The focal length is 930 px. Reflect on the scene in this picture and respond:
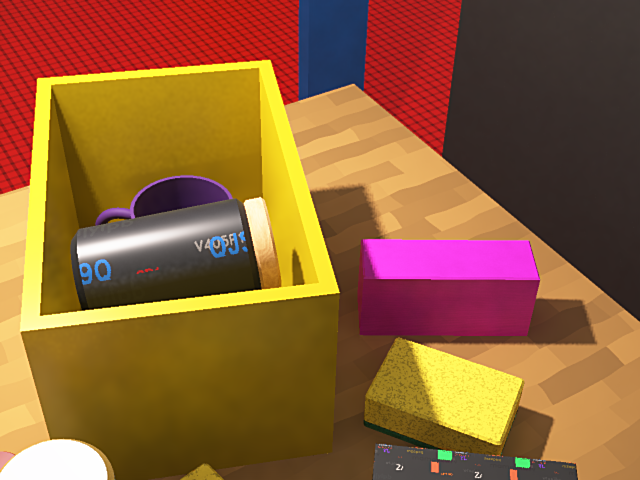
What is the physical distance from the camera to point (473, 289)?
2.520 ft

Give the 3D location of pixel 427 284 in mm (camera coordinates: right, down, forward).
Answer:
(88, 37, 764)

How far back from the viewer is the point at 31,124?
8.538ft

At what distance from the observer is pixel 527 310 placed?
78.5 centimetres

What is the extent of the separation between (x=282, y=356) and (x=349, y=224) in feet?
1.012

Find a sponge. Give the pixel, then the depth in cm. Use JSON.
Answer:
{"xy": [442, 401], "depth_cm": 70.3}

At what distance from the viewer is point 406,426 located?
2.320 feet

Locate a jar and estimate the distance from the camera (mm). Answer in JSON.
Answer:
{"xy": [176, 255], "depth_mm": 643}

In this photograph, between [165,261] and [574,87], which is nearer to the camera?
[165,261]

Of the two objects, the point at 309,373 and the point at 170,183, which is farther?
the point at 170,183

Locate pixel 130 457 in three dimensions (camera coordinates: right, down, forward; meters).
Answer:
(-0.136, 0.157, 0.668)

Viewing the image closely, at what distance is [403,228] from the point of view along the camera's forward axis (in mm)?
915

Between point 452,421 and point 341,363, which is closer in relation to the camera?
point 452,421

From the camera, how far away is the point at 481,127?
1.204 meters

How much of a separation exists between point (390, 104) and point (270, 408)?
2131 mm

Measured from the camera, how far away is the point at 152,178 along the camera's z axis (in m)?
0.867

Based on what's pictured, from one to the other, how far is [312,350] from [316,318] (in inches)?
1.21

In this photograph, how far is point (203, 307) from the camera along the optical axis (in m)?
0.587

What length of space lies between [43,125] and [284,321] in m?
0.277
